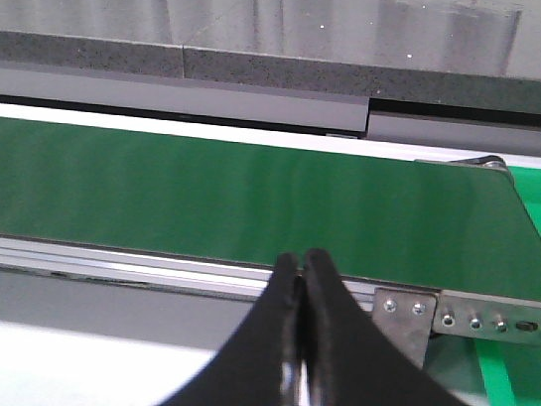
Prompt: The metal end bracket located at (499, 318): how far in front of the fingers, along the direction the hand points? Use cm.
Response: Approx. 12.1 centimetres.

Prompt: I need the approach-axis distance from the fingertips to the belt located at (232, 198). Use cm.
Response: 20.7 centimetres ahead.

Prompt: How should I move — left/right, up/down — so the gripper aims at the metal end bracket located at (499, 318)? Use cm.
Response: Move 10.5 centimetres right and 10.4 centimetres down to align with the metal end bracket located at (499, 318).

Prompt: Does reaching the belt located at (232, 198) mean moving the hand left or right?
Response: Left.

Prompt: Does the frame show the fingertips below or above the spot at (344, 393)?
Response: In the frame, the fingertips are above the spot at (344, 393).

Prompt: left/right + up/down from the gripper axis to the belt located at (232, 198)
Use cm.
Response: The sideways and vertical offset from the gripper's axis to the belt located at (232, 198) is 5.0 centimetres left and 7.4 centimetres down.

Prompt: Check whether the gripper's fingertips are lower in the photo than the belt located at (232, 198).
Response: Yes.

